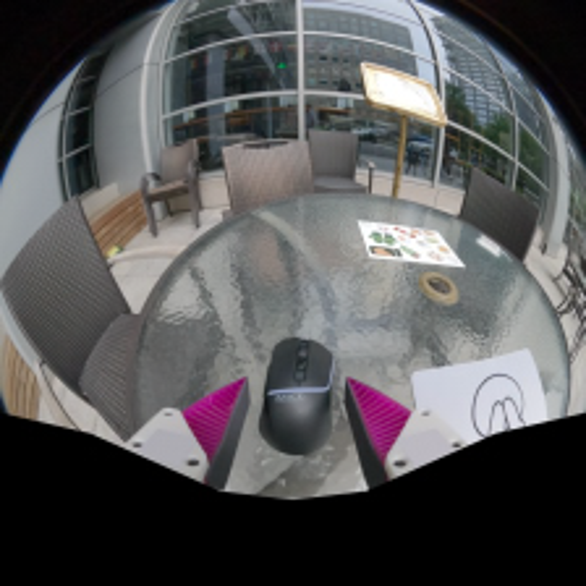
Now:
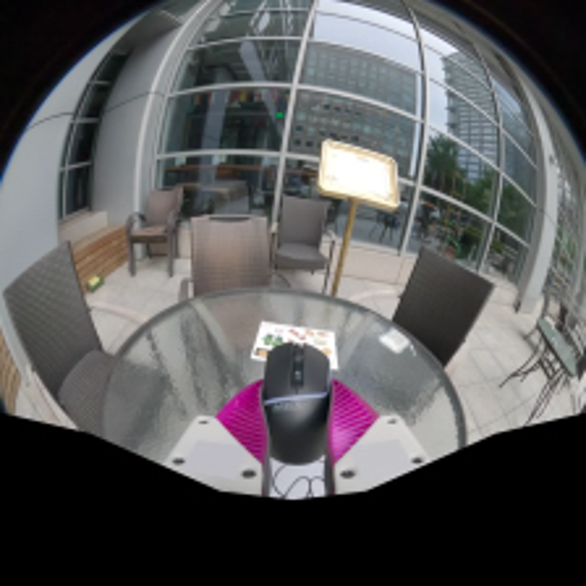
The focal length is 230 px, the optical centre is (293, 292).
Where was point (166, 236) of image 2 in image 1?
[187, 187]
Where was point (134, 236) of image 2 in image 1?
[152, 195]
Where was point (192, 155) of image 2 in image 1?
[200, 108]
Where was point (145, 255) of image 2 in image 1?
[165, 214]
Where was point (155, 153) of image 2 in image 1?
[160, 114]
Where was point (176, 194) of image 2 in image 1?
[191, 146]
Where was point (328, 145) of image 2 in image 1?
[365, 66]
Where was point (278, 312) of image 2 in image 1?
[369, 213]
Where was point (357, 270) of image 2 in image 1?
hidden
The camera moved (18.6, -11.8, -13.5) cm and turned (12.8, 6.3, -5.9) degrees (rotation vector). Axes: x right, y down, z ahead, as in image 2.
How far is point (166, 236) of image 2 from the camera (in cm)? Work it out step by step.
Match in image 1: (187, 187)
Lens distortion: too large to triangulate
Estimated depth ≈ 215.6 cm
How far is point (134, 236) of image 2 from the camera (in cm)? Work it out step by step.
Match in image 1: (152, 195)
Lens distortion: too large to triangulate
Estimated depth ≈ 207.8 cm
